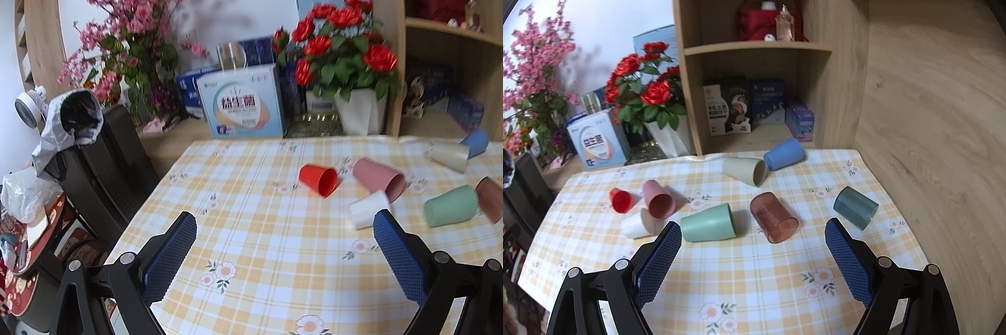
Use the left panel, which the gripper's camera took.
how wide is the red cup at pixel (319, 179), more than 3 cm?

yes

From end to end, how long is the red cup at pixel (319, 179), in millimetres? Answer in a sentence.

Tip to tip, the red cup at pixel (319, 179) measures about 90 mm.

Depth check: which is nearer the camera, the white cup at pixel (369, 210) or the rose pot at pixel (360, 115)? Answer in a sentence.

Of the white cup at pixel (369, 210) and the rose pot at pixel (360, 115), nearest the camera position is the white cup.

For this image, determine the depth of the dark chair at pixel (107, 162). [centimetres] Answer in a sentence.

The dark chair at pixel (107, 162) sits 56.1 cm from the camera.

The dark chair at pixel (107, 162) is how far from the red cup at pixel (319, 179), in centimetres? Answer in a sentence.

The distance from the red cup at pixel (319, 179) to the dark chair at pixel (107, 162) is 67.5 cm.

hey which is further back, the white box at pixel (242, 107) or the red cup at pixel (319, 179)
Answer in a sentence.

For the white box at pixel (242, 107) versus the red cup at pixel (319, 179), the deeper object is the white box.

